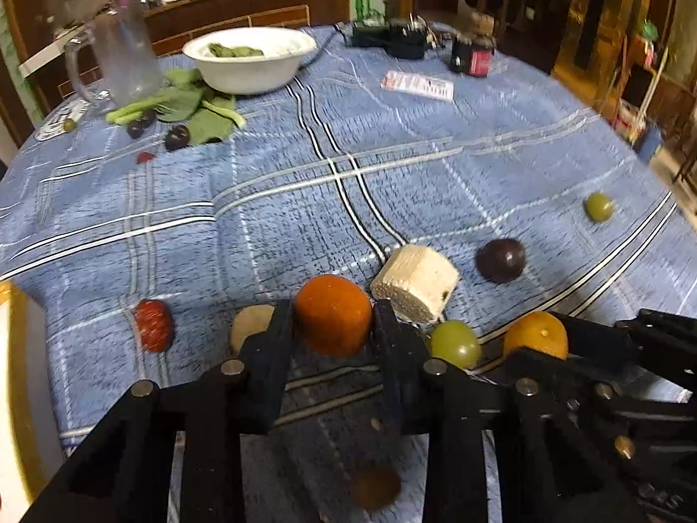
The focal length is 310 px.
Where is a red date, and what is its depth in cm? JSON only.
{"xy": [153, 316], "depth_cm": 13.4}
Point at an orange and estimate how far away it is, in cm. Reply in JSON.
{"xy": [334, 309], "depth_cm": 11.4}
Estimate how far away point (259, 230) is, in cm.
18.7
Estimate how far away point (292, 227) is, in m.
0.19
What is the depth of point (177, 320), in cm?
14.9
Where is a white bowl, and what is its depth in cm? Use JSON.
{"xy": [248, 75], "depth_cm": 27.1}
